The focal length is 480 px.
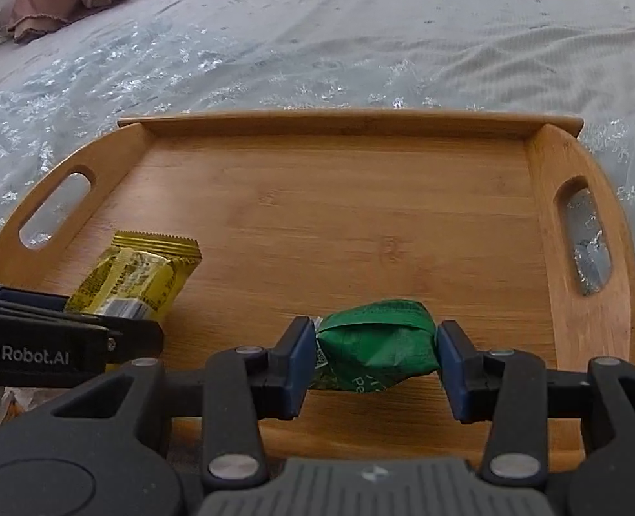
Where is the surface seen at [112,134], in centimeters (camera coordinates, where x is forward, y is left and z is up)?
(36.1, 17.0, 9.6)

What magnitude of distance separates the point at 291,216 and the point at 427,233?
0.082m

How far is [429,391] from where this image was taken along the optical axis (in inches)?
7.43

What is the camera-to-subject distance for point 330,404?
192mm

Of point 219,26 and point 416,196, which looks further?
point 219,26

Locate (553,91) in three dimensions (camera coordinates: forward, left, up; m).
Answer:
(0.377, -0.209, 0.148)

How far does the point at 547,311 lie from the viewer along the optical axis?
207 mm

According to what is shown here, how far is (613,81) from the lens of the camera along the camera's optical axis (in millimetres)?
378

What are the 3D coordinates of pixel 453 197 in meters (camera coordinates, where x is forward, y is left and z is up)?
(0.278, -0.080, 0.036)

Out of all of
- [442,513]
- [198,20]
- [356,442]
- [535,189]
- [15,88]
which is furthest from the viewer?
[198,20]

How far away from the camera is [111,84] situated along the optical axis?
21.03 inches

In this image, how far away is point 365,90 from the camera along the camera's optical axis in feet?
1.329

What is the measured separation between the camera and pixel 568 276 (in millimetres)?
209

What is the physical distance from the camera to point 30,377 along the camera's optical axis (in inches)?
4.87

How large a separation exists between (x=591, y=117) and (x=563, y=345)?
243mm

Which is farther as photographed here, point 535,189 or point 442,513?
point 535,189

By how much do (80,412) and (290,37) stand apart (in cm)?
56.2

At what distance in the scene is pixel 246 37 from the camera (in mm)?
591

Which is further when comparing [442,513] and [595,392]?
[595,392]

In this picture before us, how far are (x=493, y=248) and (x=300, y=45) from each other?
1.271ft

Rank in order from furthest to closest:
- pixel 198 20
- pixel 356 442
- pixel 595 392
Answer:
pixel 198 20 > pixel 356 442 > pixel 595 392

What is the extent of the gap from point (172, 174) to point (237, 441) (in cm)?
30.7

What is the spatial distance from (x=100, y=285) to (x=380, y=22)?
1.699 feet
